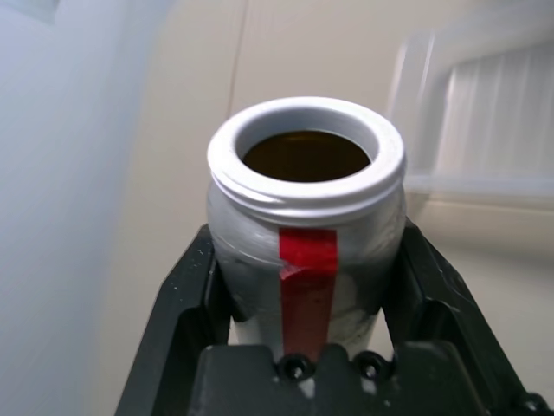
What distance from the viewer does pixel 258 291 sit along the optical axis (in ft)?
0.275

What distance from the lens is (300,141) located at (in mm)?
95

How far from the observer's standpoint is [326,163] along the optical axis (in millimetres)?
98

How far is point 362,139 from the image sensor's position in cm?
8.7

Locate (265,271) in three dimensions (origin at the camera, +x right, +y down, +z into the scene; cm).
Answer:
(-0.3, 1.4, 7.7)

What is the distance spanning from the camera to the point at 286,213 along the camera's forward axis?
0.068 m

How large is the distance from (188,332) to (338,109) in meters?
0.066

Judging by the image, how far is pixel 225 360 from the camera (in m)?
0.063

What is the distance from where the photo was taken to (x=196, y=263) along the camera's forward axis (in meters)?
0.091

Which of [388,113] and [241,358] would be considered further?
[388,113]

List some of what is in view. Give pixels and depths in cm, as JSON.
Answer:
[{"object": "bottle", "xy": [307, 209], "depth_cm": 6.7}]

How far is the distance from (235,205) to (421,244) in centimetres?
5.3

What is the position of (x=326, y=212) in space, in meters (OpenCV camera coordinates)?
(0.009, 0.000, 0.068)

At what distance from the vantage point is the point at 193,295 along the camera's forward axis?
0.082 meters

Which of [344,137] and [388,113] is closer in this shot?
[344,137]

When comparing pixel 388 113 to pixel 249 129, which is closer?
pixel 249 129

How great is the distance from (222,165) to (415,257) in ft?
0.177

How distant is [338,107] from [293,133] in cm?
1.4
